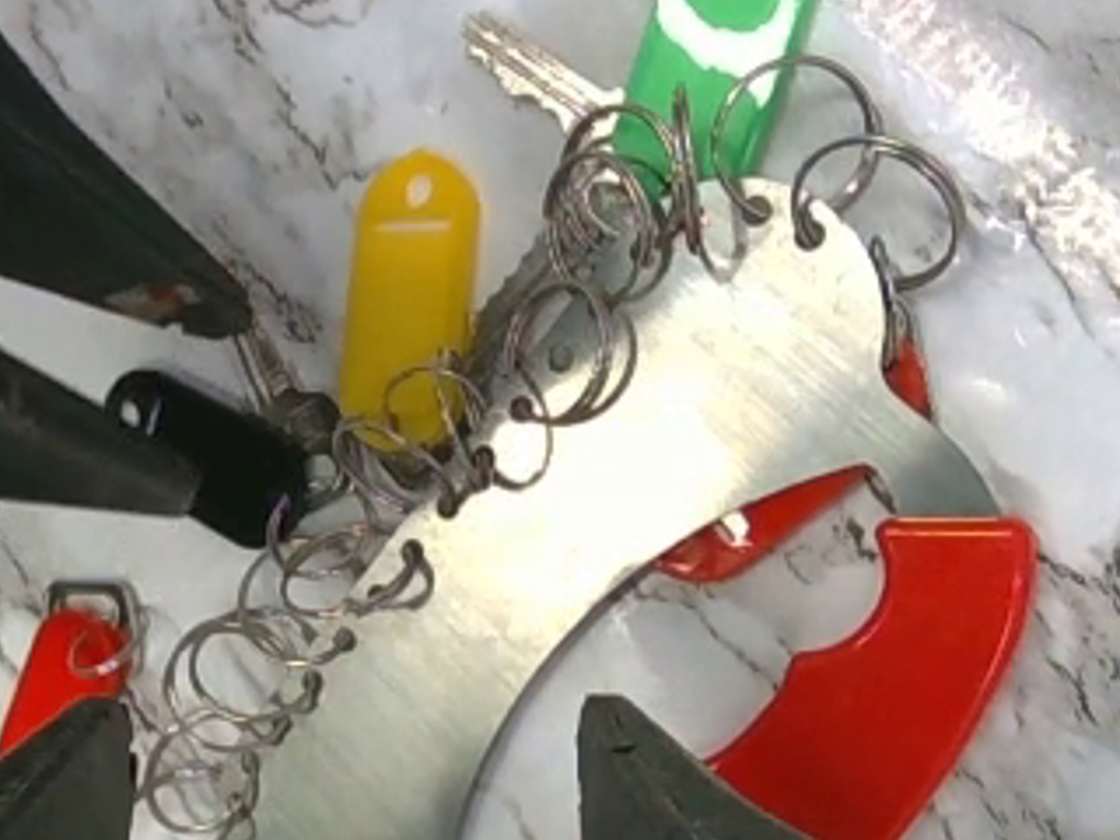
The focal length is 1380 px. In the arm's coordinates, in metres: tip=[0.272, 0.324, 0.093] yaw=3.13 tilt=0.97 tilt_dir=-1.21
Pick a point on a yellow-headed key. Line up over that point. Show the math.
Yellow-headed key: pixel (407, 278)
Where the gripper would land: (599, 672)
Gap right in the picture ≈ -0.030 m
Gap up in the picture ≈ 0.064 m
Picture right, in the arm's axes = (cos(yaw), sin(yaw)) = (cos(3.13), sin(3.13)) = (-1.000, 0.012)
Picture up, in the arm's axes = (-sin(yaw), cos(yaw)) = (-0.012, -1.000)
Move = gap right * picture right + gap up * picture up = -0.030 * (-1.000, 0.012) + 0.064 * (-0.012, -1.000) = (0.029, -0.064) m
Goal = tip + move = (0.272, 0.324) + (0.029, -0.064) = (0.301, 0.260) m
Distance to move = sqrt(0.029^2 + (-0.064)^2) = 0.070 m
Already lined up (within 0.02 m)? 0.070 >= 0.02, so no
